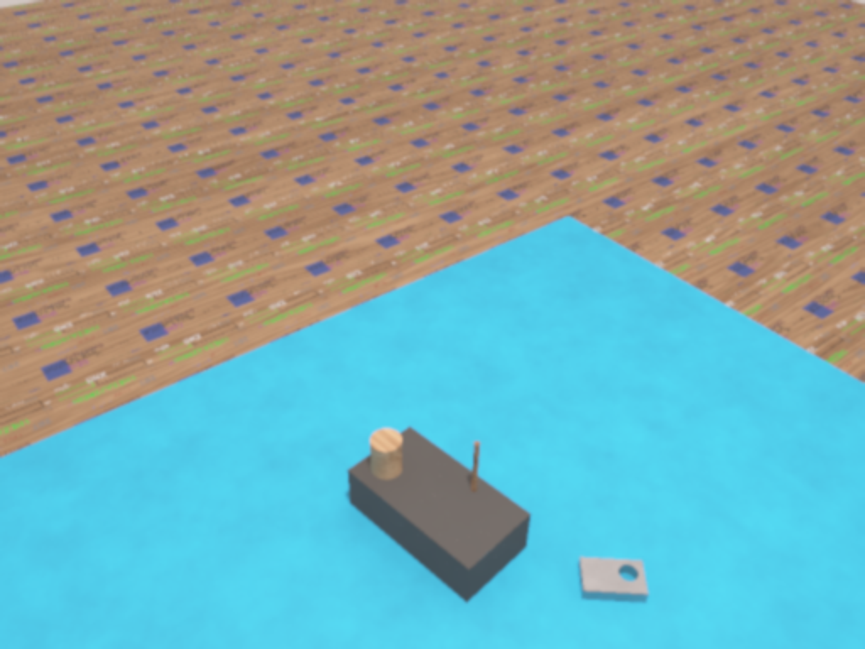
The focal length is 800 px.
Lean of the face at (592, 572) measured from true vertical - 90 degrees
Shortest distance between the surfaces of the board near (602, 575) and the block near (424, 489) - 54 mm
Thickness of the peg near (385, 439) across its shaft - 32 mm
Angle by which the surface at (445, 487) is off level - 0 degrees
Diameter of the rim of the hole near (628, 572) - 19 mm
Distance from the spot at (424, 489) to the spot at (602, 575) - 191 mm
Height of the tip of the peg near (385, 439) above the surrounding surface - 41 mm
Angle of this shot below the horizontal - 38 degrees
